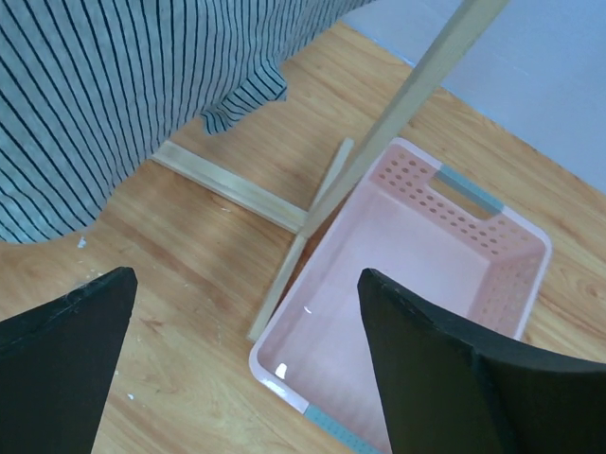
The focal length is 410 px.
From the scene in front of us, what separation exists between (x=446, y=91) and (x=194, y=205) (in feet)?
1.326

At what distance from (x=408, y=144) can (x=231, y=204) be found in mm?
208

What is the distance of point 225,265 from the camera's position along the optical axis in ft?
1.457

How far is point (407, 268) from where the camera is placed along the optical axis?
0.499 metres

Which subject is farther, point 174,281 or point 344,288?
point 344,288

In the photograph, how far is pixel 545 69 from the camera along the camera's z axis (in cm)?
52.3

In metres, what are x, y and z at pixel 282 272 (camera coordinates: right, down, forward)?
(-0.023, 0.049, 0.437)

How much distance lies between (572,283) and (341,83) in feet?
1.300

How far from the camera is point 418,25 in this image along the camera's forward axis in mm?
558

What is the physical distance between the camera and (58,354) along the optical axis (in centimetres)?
8.9

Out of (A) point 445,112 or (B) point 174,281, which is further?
(A) point 445,112

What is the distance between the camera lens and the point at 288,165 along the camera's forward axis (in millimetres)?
505

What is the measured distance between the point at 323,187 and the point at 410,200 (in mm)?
112

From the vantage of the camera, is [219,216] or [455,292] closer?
[219,216]

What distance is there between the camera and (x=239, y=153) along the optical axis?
493 mm

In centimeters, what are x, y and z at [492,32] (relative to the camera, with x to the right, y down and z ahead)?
(23.1, -23.9, 51.9)

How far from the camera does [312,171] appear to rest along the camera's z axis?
0.511 m
